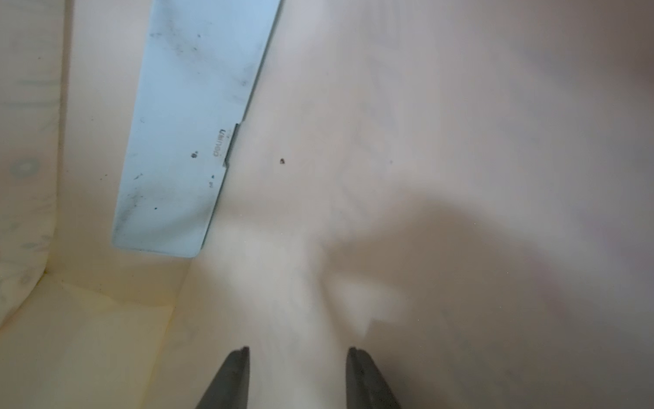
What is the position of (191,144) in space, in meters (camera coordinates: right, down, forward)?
(-0.090, -0.037, 0.183)

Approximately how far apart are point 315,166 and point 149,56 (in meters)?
0.113

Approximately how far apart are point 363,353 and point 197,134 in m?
0.157

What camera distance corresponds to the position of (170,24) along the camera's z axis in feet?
0.475

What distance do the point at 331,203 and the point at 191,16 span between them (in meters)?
0.123

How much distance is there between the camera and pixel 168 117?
0.170 metres

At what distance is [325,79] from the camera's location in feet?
0.404

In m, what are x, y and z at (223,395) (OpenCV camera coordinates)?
(-0.025, 0.043, 0.071)

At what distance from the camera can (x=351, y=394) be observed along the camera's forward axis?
0.281ft

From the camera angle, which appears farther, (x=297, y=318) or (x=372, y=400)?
(x=297, y=318)

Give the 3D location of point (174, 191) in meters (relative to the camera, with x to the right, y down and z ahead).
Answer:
(-0.108, -0.009, 0.196)

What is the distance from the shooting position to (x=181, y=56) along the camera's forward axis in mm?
155

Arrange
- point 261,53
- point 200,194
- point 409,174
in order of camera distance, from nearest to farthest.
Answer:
point 409,174 < point 261,53 < point 200,194

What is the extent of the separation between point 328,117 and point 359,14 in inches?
1.45

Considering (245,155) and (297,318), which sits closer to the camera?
(297,318)

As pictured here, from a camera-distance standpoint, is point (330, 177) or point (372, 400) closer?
point (372, 400)

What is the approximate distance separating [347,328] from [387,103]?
0.249 ft

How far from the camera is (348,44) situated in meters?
0.111

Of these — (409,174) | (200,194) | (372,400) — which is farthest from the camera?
(200,194)

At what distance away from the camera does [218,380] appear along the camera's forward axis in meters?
0.076

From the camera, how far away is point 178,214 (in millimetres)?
208

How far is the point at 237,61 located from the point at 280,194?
0.271ft

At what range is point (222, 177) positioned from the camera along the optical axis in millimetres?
202
